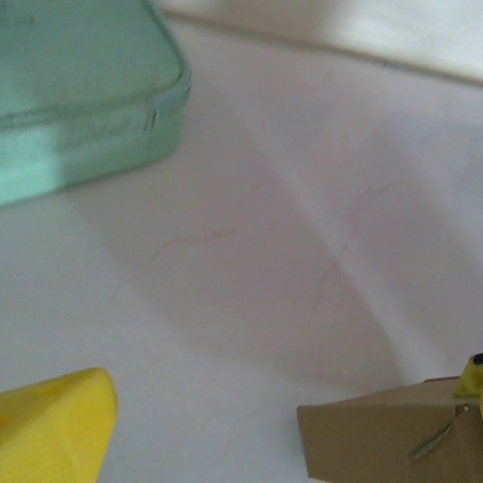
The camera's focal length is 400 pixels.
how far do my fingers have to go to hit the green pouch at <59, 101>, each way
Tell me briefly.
Shift 170 mm left, 40 mm up and 228 mm forward.
